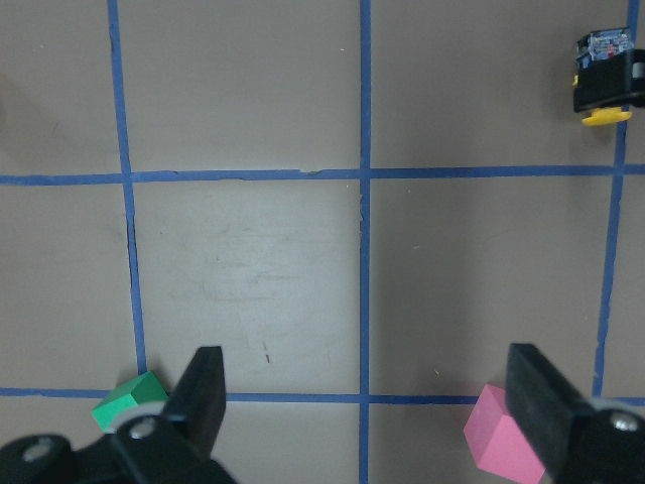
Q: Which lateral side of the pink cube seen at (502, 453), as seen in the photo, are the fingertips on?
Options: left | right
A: left
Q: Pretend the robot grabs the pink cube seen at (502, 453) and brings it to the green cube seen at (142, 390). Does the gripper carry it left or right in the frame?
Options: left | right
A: left
